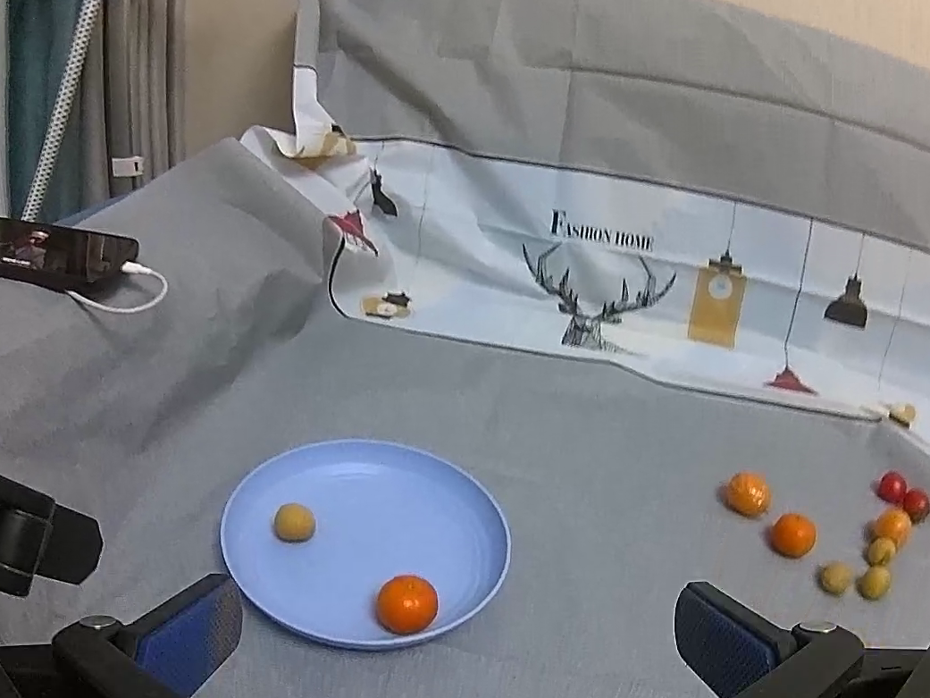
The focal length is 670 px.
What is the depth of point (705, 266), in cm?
74.7
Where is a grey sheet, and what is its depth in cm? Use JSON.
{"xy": [140, 421], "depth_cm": 46.6}
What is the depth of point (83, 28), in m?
0.66
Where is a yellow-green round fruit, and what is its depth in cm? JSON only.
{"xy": [294, 522], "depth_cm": 44.4}
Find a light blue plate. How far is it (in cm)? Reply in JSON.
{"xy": [393, 510], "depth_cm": 48.9}
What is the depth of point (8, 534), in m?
0.10
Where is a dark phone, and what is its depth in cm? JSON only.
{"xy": [30, 252], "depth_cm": 41.8}
